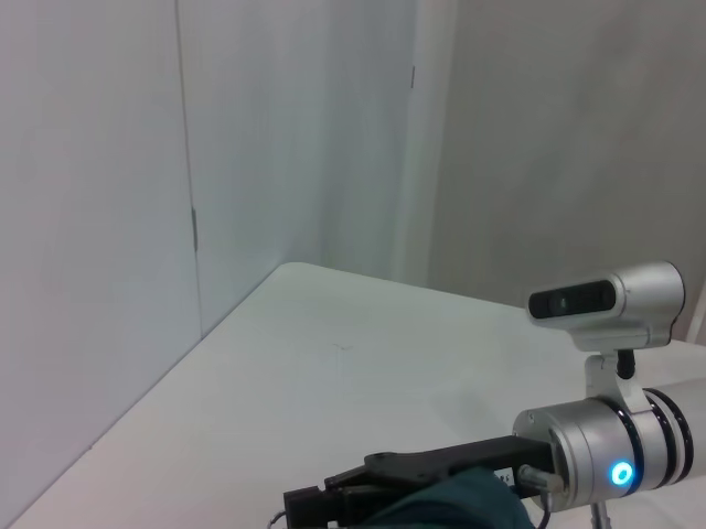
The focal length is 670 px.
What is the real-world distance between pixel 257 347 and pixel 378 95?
521 mm

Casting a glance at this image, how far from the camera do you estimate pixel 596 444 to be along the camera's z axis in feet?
1.19

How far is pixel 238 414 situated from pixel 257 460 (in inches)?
2.30

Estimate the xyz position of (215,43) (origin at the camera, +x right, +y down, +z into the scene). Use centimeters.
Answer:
(-11.4, -19.6, 58.9)

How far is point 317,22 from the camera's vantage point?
776 millimetres

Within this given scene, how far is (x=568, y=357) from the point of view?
70.9 centimetres

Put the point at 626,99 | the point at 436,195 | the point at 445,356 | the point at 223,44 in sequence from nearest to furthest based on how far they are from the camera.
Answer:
the point at 223,44
the point at 445,356
the point at 626,99
the point at 436,195

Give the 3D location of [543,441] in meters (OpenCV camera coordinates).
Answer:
(0.108, 0.096, 0.372)

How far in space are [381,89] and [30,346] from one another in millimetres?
728

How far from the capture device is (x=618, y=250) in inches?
57.65

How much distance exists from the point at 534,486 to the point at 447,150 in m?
1.26

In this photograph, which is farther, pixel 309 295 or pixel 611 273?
pixel 309 295

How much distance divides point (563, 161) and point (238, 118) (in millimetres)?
973

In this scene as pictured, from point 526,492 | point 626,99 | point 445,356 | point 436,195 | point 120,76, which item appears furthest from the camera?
point 436,195

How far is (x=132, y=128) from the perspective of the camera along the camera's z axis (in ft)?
1.68

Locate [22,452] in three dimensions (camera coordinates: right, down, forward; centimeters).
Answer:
(-22.9, 13.1, 48.0)

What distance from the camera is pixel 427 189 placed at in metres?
1.51

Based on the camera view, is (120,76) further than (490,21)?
No

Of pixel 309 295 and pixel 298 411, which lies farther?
pixel 309 295

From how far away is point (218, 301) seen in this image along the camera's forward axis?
0.71 metres

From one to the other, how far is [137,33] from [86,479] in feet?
1.12

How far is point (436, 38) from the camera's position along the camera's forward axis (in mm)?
1296

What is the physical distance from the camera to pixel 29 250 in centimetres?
44.1
